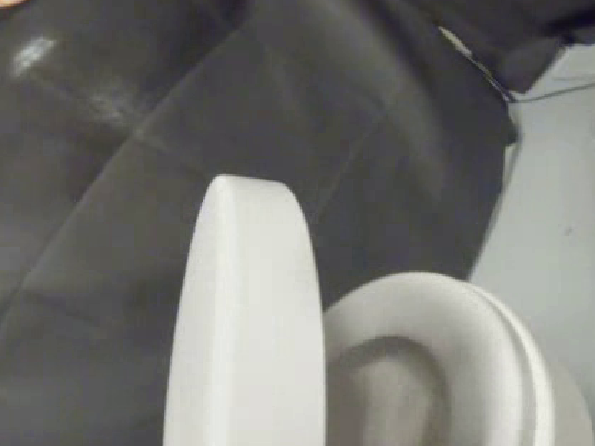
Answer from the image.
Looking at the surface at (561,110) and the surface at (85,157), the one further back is the surface at (561,110).
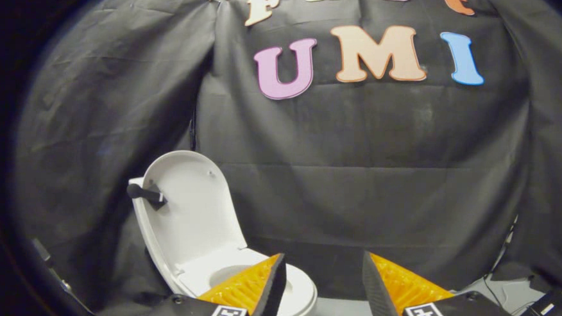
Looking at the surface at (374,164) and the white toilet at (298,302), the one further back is the surface at (374,164).
